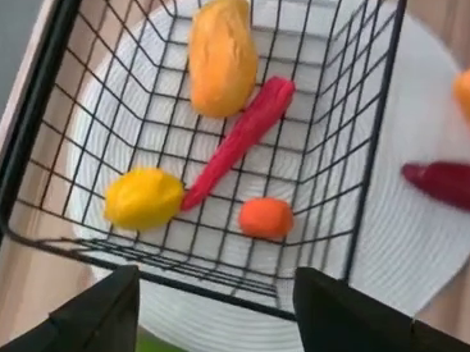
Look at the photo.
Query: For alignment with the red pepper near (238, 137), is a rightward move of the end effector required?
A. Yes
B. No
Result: A.
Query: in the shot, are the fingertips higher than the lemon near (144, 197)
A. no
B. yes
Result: A.
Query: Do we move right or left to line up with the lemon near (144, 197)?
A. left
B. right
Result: A.
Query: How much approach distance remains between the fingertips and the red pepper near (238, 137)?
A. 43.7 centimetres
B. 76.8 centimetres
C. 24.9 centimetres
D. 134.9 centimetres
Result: C.
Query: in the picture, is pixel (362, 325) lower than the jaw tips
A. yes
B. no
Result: A.
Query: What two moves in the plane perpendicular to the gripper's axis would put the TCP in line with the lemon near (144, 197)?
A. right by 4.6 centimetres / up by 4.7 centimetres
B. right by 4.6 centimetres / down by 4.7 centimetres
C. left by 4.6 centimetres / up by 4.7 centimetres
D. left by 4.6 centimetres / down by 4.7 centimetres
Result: D.
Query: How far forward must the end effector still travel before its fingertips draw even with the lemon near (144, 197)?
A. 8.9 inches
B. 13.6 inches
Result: A.
